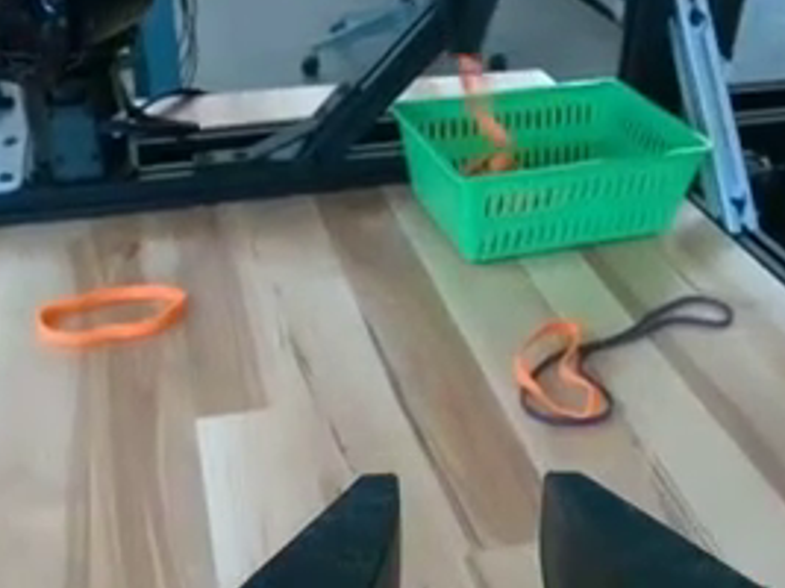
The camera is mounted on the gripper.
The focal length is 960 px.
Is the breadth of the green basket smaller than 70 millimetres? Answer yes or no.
No.

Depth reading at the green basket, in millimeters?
Approx. 602 millimetres.

